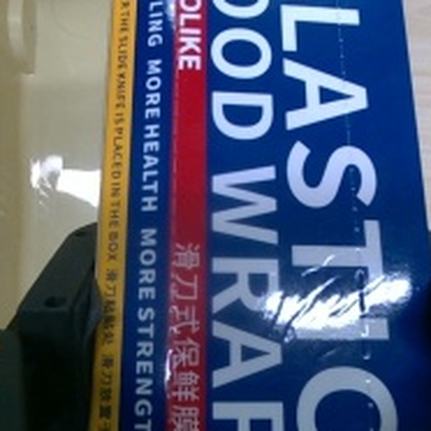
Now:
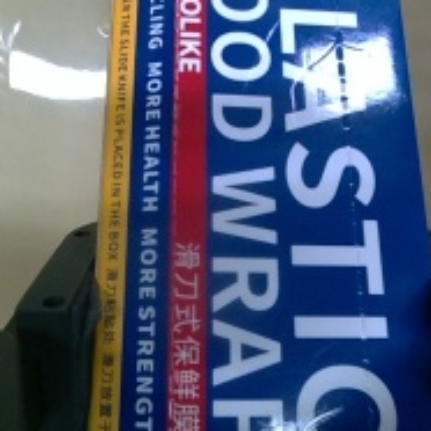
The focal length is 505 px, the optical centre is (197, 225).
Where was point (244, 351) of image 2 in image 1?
moved
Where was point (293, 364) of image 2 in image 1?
moved
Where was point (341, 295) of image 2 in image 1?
moved
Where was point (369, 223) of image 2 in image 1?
moved
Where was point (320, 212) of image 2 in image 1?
moved
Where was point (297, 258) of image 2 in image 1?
moved
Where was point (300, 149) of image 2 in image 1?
moved
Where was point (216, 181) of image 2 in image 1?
moved
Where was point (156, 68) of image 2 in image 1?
moved
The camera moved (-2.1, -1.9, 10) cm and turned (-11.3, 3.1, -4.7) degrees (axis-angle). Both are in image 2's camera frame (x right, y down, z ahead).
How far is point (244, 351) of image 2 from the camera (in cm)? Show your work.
Match in image 1: it moved, so can't triangulate
Depth by eye ≈ 7.9 cm
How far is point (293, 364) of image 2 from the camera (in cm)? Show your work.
Match in image 1: it moved, so can't triangulate
Depth by eye ≈ 7.9 cm
